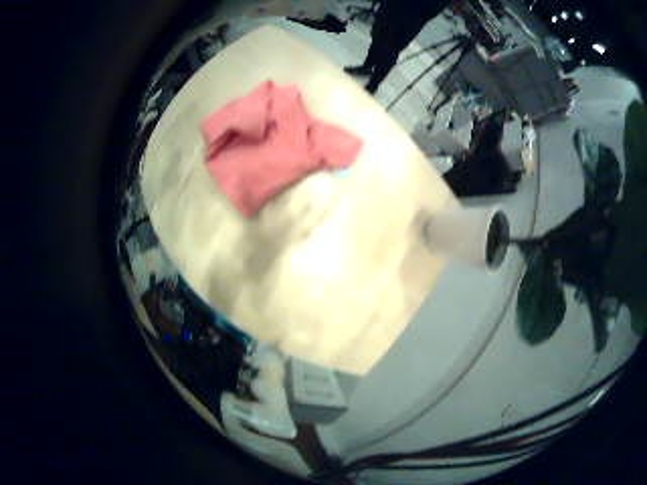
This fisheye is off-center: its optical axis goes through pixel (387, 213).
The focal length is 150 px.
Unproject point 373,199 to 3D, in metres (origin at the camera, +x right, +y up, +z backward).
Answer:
(-0.042, 0.040, -0.408)

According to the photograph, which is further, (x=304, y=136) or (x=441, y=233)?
(x=441, y=233)

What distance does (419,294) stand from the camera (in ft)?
1.602

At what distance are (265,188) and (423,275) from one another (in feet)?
1.686

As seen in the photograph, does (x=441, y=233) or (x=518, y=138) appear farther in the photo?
(x=518, y=138)

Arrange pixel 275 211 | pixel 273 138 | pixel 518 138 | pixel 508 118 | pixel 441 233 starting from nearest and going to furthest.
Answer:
pixel 273 138 < pixel 275 211 < pixel 441 233 < pixel 518 138 < pixel 508 118

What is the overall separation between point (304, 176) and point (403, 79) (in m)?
1.777

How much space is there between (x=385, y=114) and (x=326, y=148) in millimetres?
229

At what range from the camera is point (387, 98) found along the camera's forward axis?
126.6cm

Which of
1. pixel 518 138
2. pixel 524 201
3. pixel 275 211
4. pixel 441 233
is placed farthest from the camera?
pixel 524 201

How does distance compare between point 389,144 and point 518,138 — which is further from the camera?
point 518,138

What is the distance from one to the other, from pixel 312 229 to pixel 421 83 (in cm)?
203.3

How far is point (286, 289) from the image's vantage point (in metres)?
0.303

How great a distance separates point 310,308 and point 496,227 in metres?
0.582

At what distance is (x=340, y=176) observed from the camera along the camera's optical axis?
1.197ft

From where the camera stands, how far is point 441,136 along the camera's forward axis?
112.1 centimetres

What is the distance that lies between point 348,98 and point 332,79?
0.084 metres

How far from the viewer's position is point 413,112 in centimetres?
139.3

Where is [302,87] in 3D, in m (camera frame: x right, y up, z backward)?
(-0.237, 0.346, -0.301)

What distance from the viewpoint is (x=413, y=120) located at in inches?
54.90

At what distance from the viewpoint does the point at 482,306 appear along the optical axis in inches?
25.74

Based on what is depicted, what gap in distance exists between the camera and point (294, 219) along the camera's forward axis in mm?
316

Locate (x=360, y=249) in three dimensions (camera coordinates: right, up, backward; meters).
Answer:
(-0.073, -0.096, -0.393)
